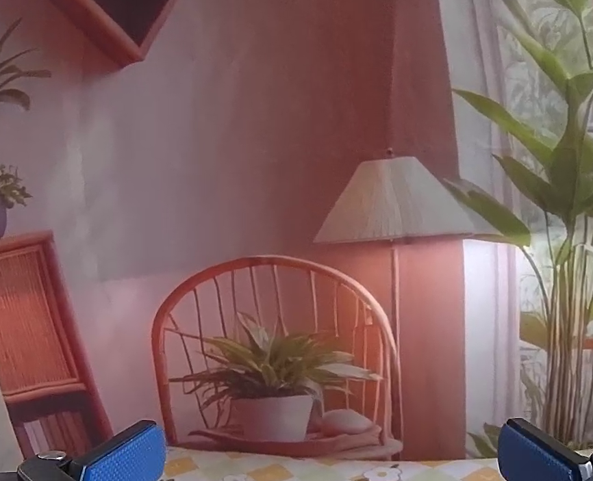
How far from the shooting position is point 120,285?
0.799 m

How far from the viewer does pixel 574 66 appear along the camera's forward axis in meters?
0.689

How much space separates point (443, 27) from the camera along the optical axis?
701 millimetres

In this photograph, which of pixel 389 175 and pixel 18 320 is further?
pixel 18 320

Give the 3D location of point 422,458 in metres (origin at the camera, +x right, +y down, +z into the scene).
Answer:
(0.217, 0.375, 0.813)

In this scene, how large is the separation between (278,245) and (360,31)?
0.343 metres

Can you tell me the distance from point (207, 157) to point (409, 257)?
0.336 metres

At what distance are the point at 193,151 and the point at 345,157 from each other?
22.6 cm

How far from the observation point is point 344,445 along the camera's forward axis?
2.711 feet

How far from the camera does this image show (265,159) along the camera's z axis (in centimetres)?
74.8

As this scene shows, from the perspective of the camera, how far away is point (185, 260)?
0.783 metres

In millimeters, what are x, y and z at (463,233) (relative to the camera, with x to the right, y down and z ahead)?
(251, -14, 744)

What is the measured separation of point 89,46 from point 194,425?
675 mm

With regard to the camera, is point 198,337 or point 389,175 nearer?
point 389,175

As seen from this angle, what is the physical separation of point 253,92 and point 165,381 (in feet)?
1.628

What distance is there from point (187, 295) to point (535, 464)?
2.407ft

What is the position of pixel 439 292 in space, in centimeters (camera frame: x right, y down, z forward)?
(22.0, 7.8, 76.4)

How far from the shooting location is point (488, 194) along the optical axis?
732mm

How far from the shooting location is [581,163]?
0.707 m

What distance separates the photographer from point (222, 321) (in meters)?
0.804

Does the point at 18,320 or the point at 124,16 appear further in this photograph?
the point at 18,320
